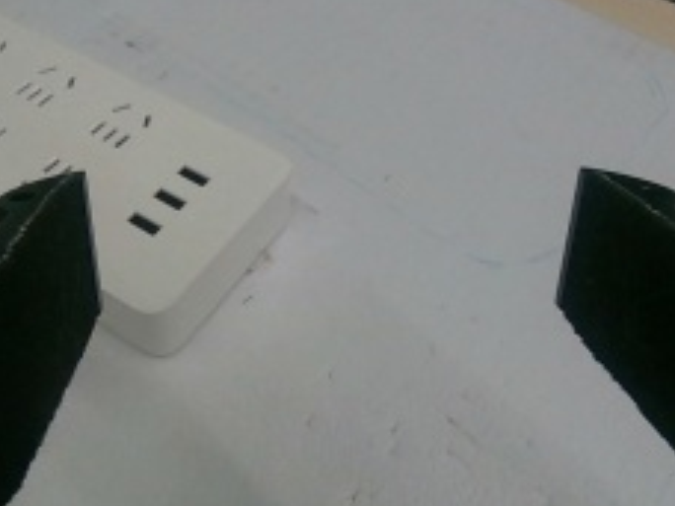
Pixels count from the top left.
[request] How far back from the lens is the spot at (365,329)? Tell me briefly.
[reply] About 240 mm.
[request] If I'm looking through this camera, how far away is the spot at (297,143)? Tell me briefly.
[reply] The camera is 294 mm from the spot at (297,143).
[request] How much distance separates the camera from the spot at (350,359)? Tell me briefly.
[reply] Roughly 232 mm.
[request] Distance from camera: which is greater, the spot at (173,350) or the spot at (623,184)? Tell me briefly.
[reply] The spot at (173,350) is farther.
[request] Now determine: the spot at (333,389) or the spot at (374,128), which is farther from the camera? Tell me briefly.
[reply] The spot at (374,128), I'd say.
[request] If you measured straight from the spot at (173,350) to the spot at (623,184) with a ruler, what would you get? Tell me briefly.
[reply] 163 mm
